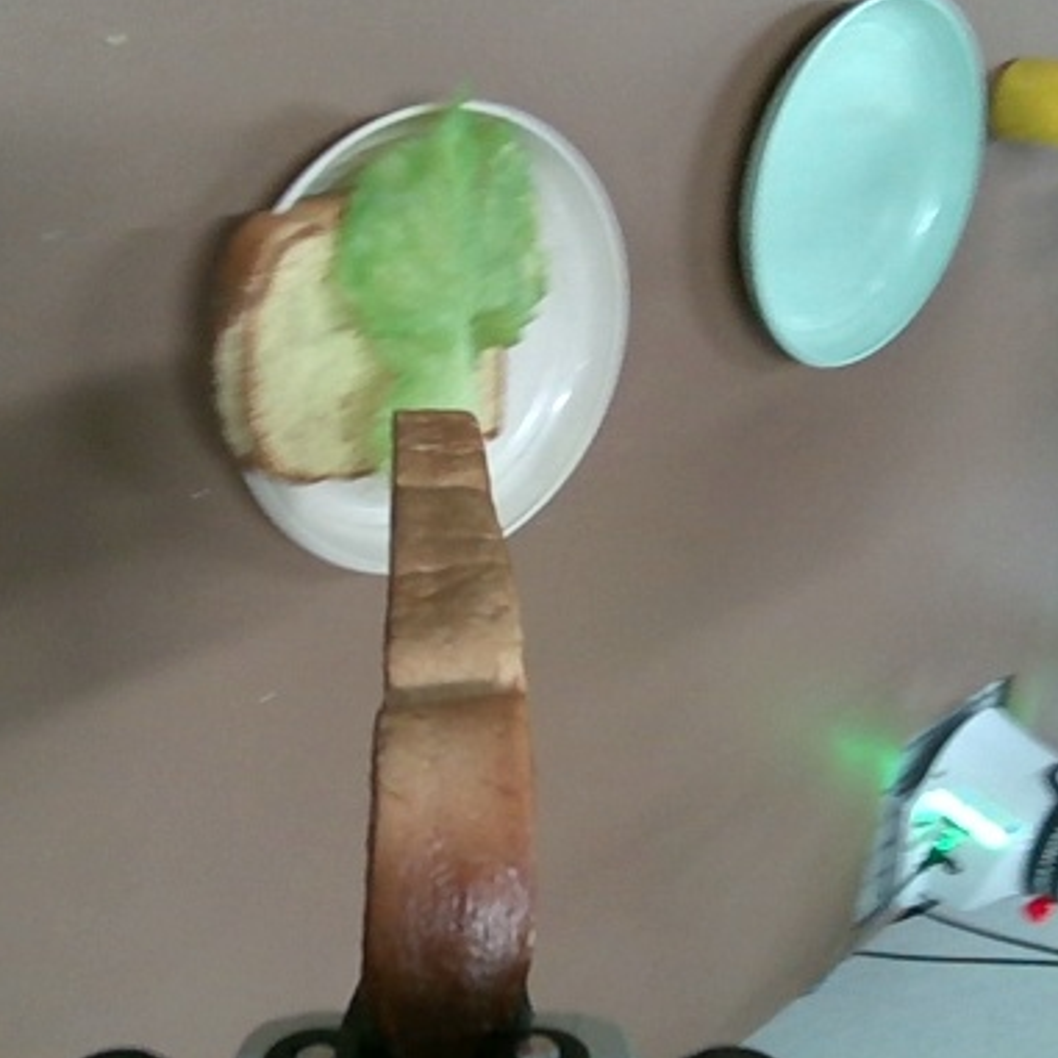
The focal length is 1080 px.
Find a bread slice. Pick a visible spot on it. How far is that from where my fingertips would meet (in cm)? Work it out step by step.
Where the fingertips would meet: pixel (449, 968), depth ~ 16.4 cm
Bread slice: pixel (301, 384), depth ~ 39.4 cm
Forward = object depth - fingertip depth = 39.4 - 16.4 = 23.0 cm
Right of the fingertips ~ -6.9 cm
Down from the fingertips ~ -12.7 cm
Total distance = sqrt(forward**2 + right**2 + down**2) = sqrt(23.0**2 + (-6.9)**2 + (-12.7)**2) = 27.2 cm
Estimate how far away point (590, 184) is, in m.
0.47
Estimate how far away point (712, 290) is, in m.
0.58
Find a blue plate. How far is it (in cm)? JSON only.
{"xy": [870, 140], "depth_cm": 60.2}
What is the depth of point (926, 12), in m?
0.57
